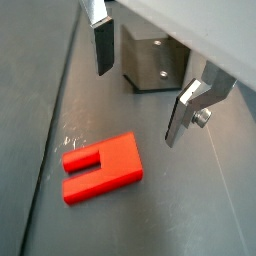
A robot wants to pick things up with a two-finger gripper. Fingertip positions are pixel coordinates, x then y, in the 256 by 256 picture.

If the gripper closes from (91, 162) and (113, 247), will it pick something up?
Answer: No

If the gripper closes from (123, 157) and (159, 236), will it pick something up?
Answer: No

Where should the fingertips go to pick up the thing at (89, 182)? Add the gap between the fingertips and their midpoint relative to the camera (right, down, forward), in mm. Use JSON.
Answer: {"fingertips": [[98, 140], [107, 204]], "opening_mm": 74, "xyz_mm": [-31, 42, 216]}

